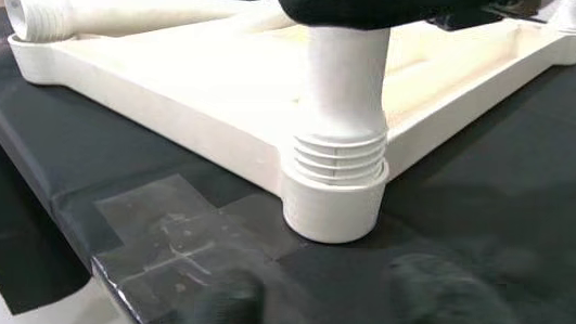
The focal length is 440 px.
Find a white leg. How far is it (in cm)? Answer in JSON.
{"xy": [335, 166], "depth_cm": 20.4}
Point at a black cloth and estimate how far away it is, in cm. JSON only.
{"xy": [530, 199], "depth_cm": 26.9}
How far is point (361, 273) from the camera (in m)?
0.209
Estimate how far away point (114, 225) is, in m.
0.238
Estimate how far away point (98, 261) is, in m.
0.215
